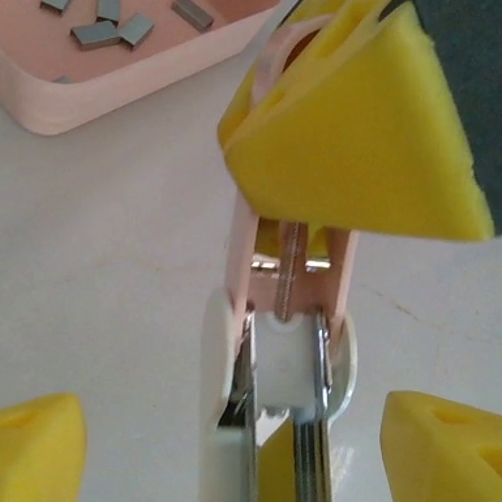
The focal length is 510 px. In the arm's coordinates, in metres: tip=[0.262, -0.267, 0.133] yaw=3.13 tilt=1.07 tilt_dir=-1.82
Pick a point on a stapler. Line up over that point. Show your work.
Stapler: pixel (224, 411)
Going straight down, the gripper lands at: (231, 419)
Offset right in the picture ≈ -0.001 m
Offset up in the picture ≈ 0.002 m
Picture right, in the arm's axes = (cos(yaw), sin(yaw)) = (cos(3.13), sin(3.13)) = (-1.000, 0.012)
Picture up, in the arm's axes = (-sin(yaw), cos(yaw)) = (-0.012, -1.000)
Move = offset right × picture right + offset up × picture up = -0.001 × (-1.000, 0.012) + 0.002 × (-0.012, -1.000) = (0.001, -0.002) m
Goal = tip + move = (0.262, -0.267) + (0.001, -0.002) = (0.263, -0.269) m
Distance to move = √(0.001² + (-0.002)²) = 0.002 m
Lined up already (within 0.02 m)? 0.002 < 0.02, so yes
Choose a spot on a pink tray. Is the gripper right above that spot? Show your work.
Pink tray: pixel (134, 91)
Going straight down, the gripper lands at: (231, 419)
Offset right in the picture ≈ -0.011 m
Offset up in the picture ≈ 0.181 m
Picture right, in the arm's axes = (cos(yaw), sin(yaw)) = (cos(3.13), sin(3.13)) = (-1.000, 0.012)
Picture up, in the arm's axes = (-sin(yaw), cos(yaw)) = (-0.012, -1.000)
Move = offset right × picture right + offset up × picture up = -0.011 × (-1.000, 0.012) + 0.181 × (-0.012, -1.000) = (0.009, -0.181) m
Goal = tip + move = (0.262, -0.267) + (0.009, -0.181) = (0.271, -0.448) m
Distance to move = √(0.009² + (-0.181)²) = 0.181 m
Lined up (within 0.02 m)? 0.181 ≥ 0.02, so no
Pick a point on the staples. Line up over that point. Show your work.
Staples: pixel (95, 35)
Going straight down, the gripper lands at: (231, 419)
Offset right in the picture ≈ -0.036 m
Offset up in the picture ≈ 0.221 m
Picture right, in the arm's axes = (cos(yaw), sin(yaw)) = (cos(3.13), sin(3.13)) = (-1.000, 0.012)
Picture up, in the arm's axes = (-sin(yaw), cos(yaw)) = (-0.012, -1.000)
Move = offset right × picture right + offset up × picture up = -0.036 × (-1.000, 0.012) + 0.221 × (-0.012, -1.000) = (0.033, -0.221) m
Goal = tip + move = (0.262, -0.267) + (0.033, -0.221) = (0.295, -0.488) m
Distance to move = √(0.033² + (-0.221)²) = 0.223 m
Lined up already (within 0.02 m)? 0.223 ≥ 0.02, so no
